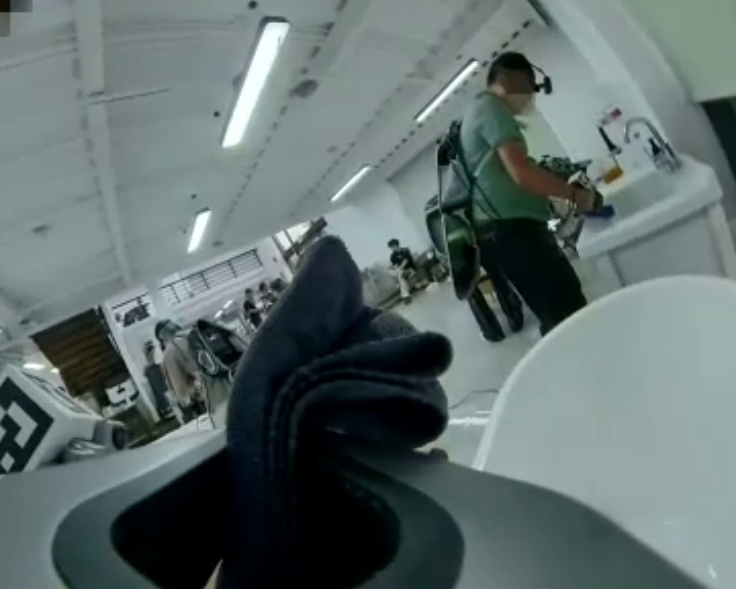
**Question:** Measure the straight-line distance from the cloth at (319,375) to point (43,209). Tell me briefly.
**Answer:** They're about 3.23 m apart.

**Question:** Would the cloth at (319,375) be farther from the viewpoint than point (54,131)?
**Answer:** no

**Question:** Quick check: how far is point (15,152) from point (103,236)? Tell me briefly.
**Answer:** Somewhere around 1.80 m.

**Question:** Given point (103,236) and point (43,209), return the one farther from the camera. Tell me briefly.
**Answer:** Point (103,236), by depth.

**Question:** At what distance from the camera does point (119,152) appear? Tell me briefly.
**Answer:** 1.81 m, roughly.

